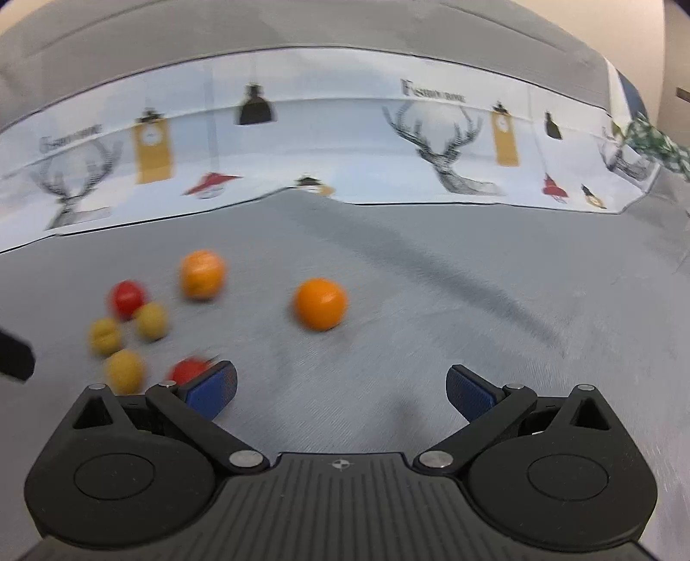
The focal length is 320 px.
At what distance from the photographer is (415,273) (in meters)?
0.27

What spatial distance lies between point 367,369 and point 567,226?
422 mm

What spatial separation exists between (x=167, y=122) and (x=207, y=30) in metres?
0.16

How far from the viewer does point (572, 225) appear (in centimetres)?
41.3

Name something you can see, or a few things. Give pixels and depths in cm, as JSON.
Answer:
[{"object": "orange fruit", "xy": [320, 304], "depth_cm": 21.0}]

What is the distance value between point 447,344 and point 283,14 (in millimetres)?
500

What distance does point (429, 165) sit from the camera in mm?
484

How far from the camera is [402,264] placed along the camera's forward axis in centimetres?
27.8

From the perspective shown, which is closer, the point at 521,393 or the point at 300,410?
the point at 521,393

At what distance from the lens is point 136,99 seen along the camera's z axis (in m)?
0.35

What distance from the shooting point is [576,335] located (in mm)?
214

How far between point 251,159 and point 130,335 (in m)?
0.33

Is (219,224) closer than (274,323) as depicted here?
No

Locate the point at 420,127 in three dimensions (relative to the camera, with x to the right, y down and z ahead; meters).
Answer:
(0.127, -0.264, 0.468)

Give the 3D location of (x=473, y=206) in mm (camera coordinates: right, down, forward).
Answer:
(181, -115, 412)

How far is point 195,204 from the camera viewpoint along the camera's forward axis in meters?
0.35

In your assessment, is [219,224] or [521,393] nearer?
[521,393]

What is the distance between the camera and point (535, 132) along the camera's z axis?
1.700 feet
